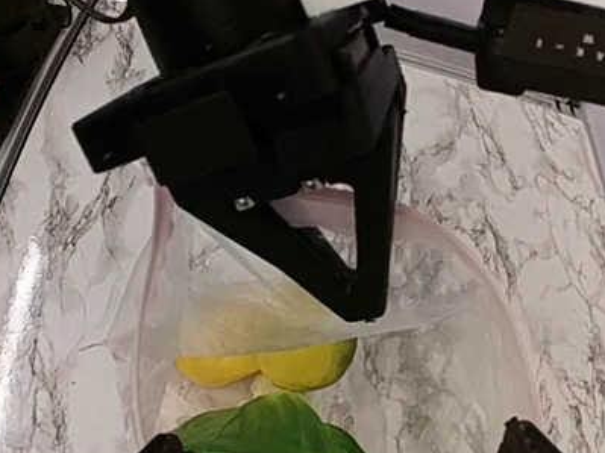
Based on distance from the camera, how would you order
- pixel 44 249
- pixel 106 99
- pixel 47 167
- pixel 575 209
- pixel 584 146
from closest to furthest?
1. pixel 44 249
2. pixel 47 167
3. pixel 106 99
4. pixel 575 209
5. pixel 584 146

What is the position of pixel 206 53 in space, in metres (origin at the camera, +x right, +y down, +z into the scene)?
(-0.023, -0.041, 0.118)

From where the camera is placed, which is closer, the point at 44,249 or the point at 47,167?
the point at 44,249

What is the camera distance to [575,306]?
0.53 metres

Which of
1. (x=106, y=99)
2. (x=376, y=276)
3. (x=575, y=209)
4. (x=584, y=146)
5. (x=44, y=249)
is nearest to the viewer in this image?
(x=376, y=276)

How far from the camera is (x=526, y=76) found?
11.3 centimetres

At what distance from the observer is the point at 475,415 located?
17.51 inches

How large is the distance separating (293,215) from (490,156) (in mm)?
507

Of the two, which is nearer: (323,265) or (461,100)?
(323,265)

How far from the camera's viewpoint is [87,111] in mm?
497

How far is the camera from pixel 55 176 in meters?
0.46

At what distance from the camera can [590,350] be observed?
1.666 feet

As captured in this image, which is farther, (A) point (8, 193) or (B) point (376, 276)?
(A) point (8, 193)

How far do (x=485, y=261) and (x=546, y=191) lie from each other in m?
0.16

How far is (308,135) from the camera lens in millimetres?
105

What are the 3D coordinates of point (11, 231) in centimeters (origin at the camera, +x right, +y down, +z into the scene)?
(-26.0, 0.7, 41.9)

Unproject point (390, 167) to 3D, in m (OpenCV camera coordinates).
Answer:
(0.022, -0.015, 0.132)

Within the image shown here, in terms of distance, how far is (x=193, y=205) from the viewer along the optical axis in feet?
0.49

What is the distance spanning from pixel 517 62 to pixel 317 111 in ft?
0.17

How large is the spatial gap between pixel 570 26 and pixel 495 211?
0.49m

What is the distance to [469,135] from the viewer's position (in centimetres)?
61.5

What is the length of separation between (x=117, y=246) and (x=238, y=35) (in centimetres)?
36.3

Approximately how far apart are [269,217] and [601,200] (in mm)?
627
